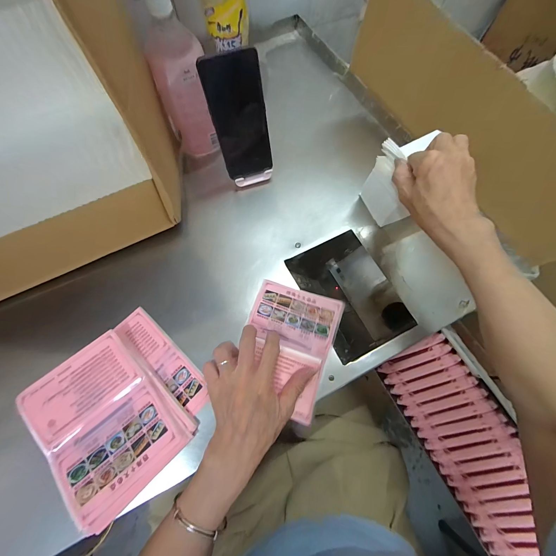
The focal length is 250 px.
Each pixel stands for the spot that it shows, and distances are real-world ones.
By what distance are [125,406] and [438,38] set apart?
623 mm

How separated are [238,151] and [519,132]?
36.7 cm

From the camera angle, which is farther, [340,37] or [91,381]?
[340,37]

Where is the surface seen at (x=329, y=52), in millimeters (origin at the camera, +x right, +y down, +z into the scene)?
(109, -474, 530)

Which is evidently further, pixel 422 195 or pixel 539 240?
pixel 539 240

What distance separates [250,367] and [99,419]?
19.1 cm

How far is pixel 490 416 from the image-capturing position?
0.347 m

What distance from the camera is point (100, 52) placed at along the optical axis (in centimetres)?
21.3

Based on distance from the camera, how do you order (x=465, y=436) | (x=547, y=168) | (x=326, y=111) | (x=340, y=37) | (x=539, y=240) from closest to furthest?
(x=547, y=168)
(x=539, y=240)
(x=465, y=436)
(x=326, y=111)
(x=340, y=37)

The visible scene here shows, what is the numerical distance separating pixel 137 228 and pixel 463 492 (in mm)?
643

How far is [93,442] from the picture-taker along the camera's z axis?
0.289 metres

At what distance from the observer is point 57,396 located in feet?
0.994

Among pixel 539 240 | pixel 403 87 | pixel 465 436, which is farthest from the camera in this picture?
pixel 403 87

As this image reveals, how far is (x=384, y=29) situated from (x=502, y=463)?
65.1 cm

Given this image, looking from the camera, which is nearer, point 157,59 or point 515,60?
point 157,59

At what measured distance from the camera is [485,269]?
24.8 cm

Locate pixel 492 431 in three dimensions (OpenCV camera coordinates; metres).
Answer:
(0.295, 0.211, 0.347)

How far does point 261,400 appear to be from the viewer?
0.917ft

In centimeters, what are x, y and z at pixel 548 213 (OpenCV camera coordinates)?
(33.0, -7.9, 30.9)

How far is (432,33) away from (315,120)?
8.13 inches

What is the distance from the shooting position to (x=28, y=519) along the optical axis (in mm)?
685

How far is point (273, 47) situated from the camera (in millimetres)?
563

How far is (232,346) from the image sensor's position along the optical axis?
0.322 m
